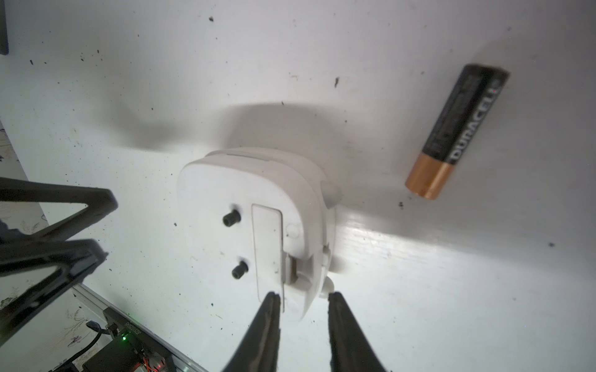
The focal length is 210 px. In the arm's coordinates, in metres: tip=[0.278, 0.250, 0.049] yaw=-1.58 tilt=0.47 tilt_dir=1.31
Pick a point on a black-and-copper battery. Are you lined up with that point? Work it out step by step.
Black-and-copper battery: at (481, 81)
Where the gripper would land: (308, 290)
Gap right in the picture ~ 0.051 m
Gap up in the picture ~ 0.087 m
Picture right, in the arm's axes = (cos(yaw), sin(yaw)) = (cos(-1.58), sin(-1.58)) = (-0.009, -1.000)
Picture up, in the arm's axes = (-sin(yaw), cos(yaw)) = (1.000, -0.009)
Move = gap right * picture right + gap up * picture up = 0.051 * (-0.009, -1.000) + 0.087 * (1.000, -0.009) = (0.087, -0.052) m
Target = tip + move = (0.278, 0.250) + (0.087, -0.052) = (0.365, 0.198) m
Distance to move = sqrt(0.087**2 + (-0.052)**2) = 0.101 m
Lined up (within 0.02 m)? 0.101 >= 0.02, so no
